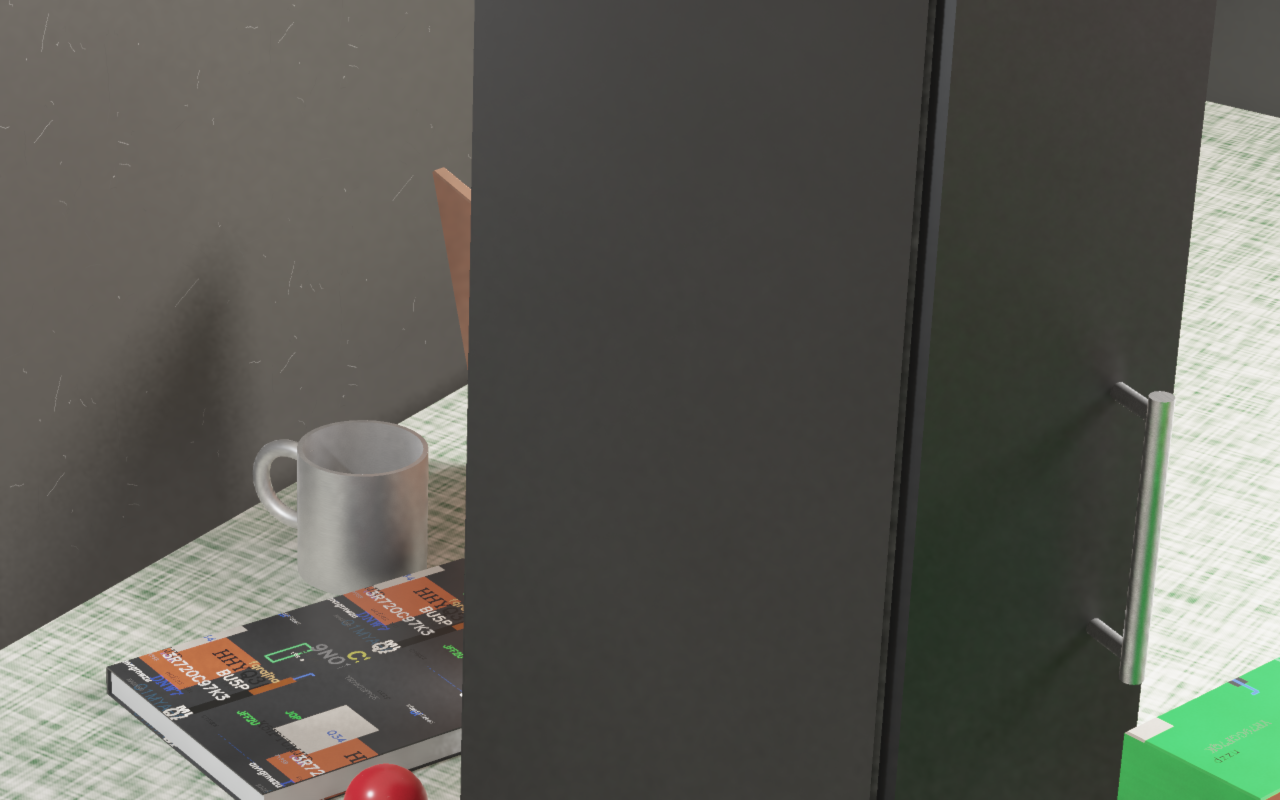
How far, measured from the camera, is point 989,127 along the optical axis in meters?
1.381

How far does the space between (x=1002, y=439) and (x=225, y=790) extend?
546 mm

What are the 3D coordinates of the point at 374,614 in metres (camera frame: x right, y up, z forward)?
(-0.147, -0.119, 1.958)

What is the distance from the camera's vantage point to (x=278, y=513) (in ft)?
6.744

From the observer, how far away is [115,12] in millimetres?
2001

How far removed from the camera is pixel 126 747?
1.850m

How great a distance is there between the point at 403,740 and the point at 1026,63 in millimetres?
615

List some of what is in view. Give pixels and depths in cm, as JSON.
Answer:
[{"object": "book", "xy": [312, 690], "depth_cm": 187.8}]

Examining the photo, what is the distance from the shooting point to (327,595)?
6.602 ft

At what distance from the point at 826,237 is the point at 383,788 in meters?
0.466

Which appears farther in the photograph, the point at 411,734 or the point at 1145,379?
the point at 411,734

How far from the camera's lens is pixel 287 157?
217.9 cm

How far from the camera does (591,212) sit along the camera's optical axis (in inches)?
57.39

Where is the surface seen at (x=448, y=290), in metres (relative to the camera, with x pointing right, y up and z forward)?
(-0.129, 0.074, 2.375)

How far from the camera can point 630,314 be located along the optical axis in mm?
1468

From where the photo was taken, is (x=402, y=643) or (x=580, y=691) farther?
(x=402, y=643)

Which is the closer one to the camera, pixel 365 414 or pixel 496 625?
pixel 496 625

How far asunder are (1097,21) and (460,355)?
3.523 feet
